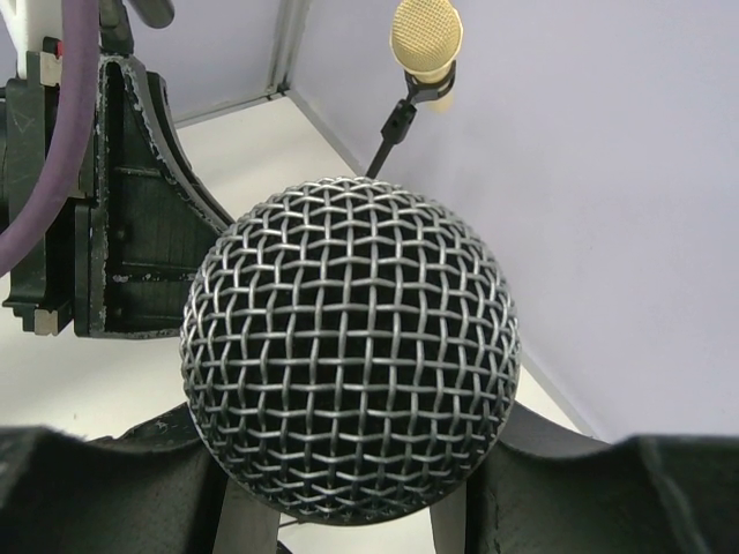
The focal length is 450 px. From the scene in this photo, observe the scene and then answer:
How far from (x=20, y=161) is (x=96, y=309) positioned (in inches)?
2.15

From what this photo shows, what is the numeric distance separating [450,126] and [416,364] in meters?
0.588

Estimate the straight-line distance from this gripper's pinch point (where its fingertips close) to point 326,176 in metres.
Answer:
0.583

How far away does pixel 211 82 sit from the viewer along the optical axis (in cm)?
70.8

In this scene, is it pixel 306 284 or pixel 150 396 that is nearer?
pixel 306 284

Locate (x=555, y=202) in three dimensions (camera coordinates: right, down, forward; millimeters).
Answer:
(227, -95, 548)

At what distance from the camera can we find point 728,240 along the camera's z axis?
436 millimetres

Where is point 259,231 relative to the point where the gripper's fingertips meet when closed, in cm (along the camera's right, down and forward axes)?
(-1.5, -2.8, -7.4)

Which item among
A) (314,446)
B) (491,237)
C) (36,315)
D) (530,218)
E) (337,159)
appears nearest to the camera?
(314,446)

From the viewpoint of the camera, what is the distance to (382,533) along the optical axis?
0.485 m

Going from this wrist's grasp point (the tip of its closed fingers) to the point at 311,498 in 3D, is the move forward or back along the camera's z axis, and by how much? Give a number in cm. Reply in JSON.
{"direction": "back", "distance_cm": 7.9}

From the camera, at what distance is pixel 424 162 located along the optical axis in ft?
2.175

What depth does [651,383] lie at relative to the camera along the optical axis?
1.853 ft

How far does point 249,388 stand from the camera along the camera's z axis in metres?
0.067

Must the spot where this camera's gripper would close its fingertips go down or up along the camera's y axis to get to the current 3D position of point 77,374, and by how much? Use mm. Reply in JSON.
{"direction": "down", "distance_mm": 76}

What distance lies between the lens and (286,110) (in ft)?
2.420

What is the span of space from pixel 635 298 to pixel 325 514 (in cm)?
56.0

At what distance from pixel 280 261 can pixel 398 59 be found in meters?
0.283

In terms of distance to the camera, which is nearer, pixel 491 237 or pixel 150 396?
pixel 150 396

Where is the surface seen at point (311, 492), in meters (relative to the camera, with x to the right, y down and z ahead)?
(-0.009, 0.033, 0.070)

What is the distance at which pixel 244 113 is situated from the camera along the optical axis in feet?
2.305

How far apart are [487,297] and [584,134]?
0.493 m

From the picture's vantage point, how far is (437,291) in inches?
2.73

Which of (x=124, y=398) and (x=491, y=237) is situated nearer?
(x=124, y=398)

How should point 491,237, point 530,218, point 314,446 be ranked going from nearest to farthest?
1. point 314,446
2. point 530,218
3. point 491,237

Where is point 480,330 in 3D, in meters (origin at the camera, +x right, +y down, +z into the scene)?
(0.018, 0.008, 0.072)
